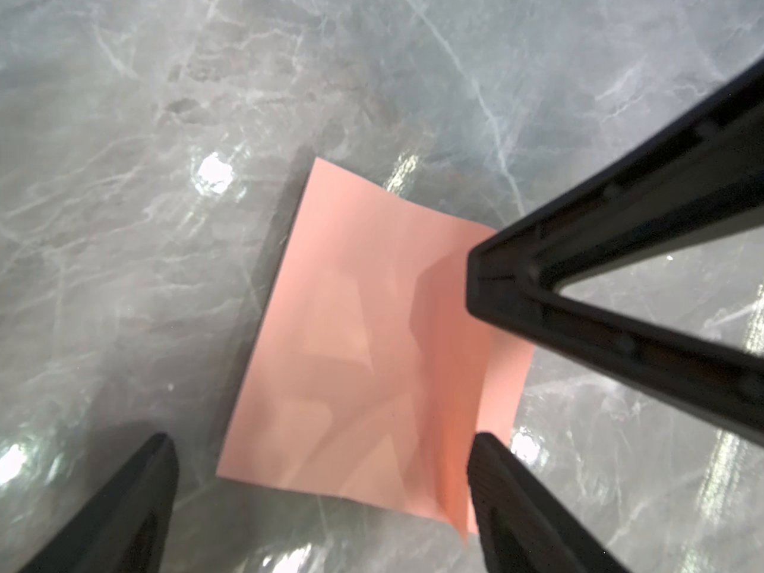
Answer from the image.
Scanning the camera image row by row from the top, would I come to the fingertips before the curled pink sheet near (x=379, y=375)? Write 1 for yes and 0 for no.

0

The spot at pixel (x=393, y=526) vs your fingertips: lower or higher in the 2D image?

lower

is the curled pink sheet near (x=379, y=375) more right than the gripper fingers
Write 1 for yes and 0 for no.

1

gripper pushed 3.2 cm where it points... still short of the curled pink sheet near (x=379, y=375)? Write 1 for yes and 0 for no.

0

